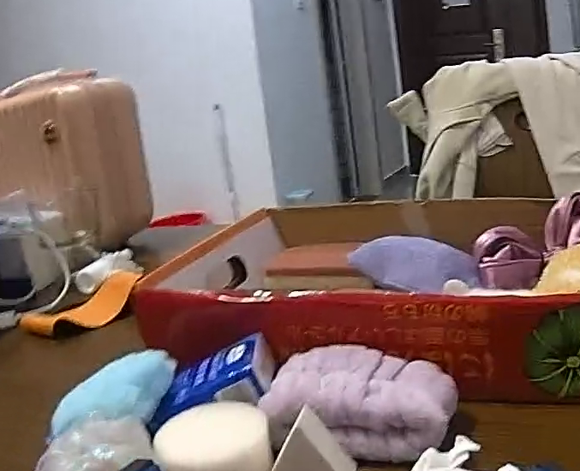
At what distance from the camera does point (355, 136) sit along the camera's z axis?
4239 mm

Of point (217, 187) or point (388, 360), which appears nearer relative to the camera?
point (388, 360)

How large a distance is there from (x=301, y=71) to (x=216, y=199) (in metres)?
0.856

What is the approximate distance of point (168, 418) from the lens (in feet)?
1.132

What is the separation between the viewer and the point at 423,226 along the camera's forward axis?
0.567 meters

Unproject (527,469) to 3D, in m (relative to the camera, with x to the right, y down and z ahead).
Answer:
(0.116, 0.114, 0.282)

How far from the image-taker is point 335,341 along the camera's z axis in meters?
0.372

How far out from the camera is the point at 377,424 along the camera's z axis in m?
0.305

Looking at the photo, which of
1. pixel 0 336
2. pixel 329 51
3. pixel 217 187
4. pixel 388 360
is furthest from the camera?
pixel 329 51

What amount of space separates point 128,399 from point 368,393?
0.129 metres

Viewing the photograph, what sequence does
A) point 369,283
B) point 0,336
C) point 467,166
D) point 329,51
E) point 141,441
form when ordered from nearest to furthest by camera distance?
1. point 141,441
2. point 369,283
3. point 0,336
4. point 467,166
5. point 329,51

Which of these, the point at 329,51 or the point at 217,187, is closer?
the point at 217,187

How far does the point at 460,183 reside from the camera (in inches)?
47.77

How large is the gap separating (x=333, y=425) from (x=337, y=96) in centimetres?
383.4

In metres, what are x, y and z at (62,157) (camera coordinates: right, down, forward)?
(-0.285, -0.103, 0.760)

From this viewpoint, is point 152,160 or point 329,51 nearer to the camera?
point 152,160

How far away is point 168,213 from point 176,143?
39.5cm

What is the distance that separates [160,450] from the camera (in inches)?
11.83

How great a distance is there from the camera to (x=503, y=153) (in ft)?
3.954

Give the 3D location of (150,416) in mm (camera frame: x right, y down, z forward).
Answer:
(-78, 98, 336)

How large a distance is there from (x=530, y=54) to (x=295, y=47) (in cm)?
208.8

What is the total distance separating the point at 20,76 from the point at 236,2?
1.526 metres

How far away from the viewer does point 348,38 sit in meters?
4.161
